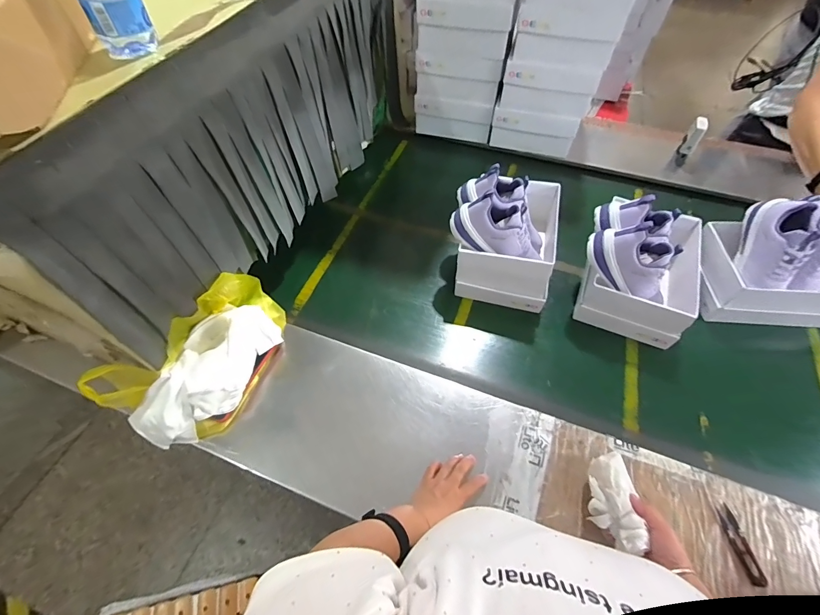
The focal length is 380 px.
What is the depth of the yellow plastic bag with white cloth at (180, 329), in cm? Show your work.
Endpoints: (92, 401), (259, 279)
True size ~ 35.9 cm
Size in the image = sqrt((259 - 92)**2 + (401 - 279)**2) = 207 px
Depth = focal length * true size / size in the image = 380 * 35.9 / 207 = 65.9 cm
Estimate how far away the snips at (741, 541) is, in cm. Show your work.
Endpoints: (719, 506), (761, 587)
True size ~ 13.3 cm
Size in the image = sqrt((761 - 719)**2 + (587 - 506)**2) = 91 px
Depth = focal length * true size / size in the image = 380 * 13.3 / 91 = 55.5 cm
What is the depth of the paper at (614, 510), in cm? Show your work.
Endpoints: (605, 453), (637, 556)
True size ~ 15.6 cm
Size in the image = sqrt((637 - 605)**2 + (556 - 453)**2) = 108 px
Depth = focal length * true size / size in the image = 380 * 15.6 / 108 = 54.9 cm
